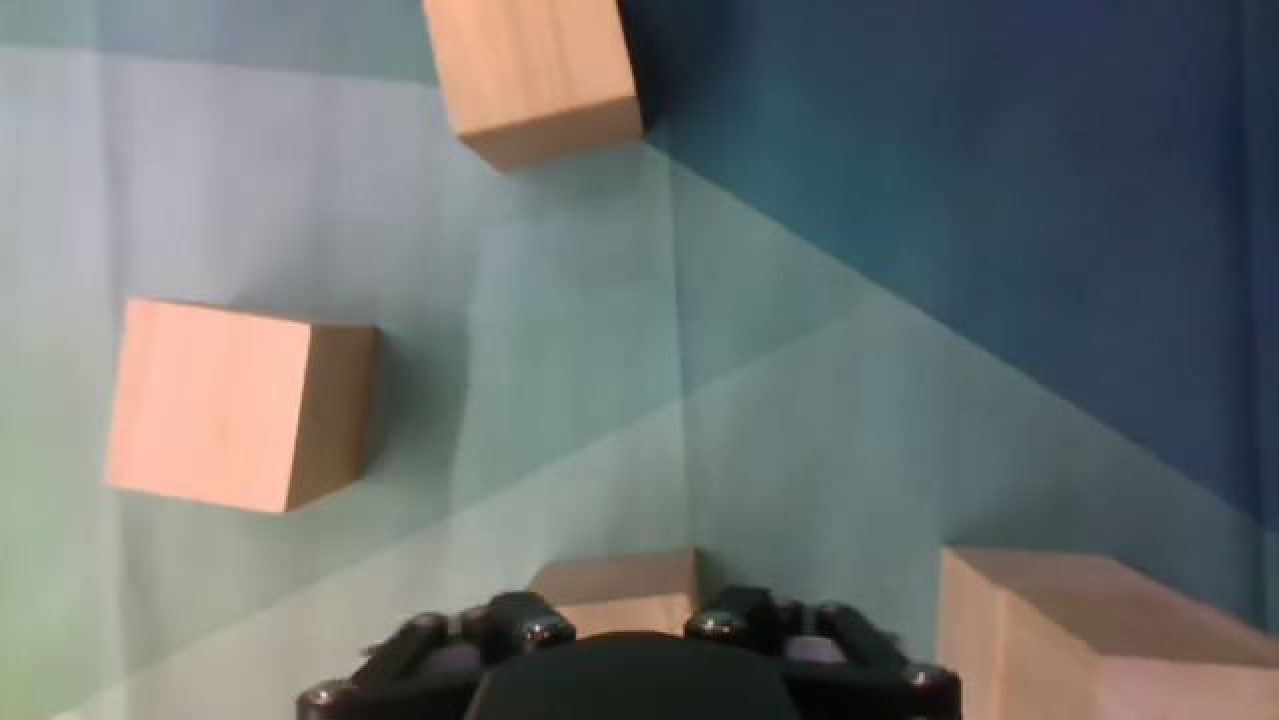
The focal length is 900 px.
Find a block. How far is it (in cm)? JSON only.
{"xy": [242, 387], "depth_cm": 28.3}
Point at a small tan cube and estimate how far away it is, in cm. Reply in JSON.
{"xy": [628, 593], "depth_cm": 28.8}
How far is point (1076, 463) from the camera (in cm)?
32.9
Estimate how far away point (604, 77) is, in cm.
27.5
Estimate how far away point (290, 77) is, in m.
0.34
